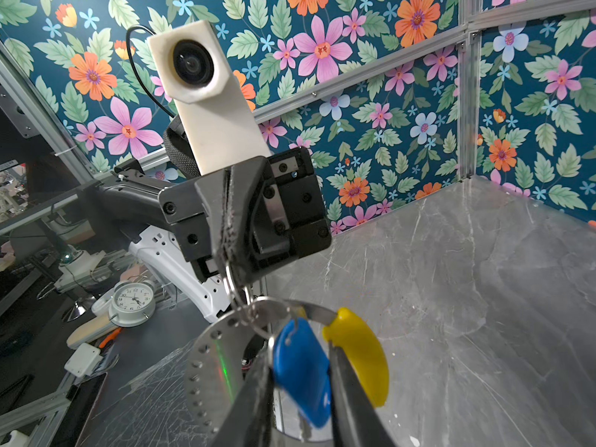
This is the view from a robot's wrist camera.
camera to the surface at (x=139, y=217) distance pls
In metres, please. around 0.352 m
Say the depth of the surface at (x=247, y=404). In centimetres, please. around 6.6 cm
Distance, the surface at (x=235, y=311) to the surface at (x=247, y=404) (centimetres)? around 3.5 cm
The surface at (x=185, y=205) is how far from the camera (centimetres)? around 15.9 cm
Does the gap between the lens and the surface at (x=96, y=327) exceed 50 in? no
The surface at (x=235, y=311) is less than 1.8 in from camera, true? no
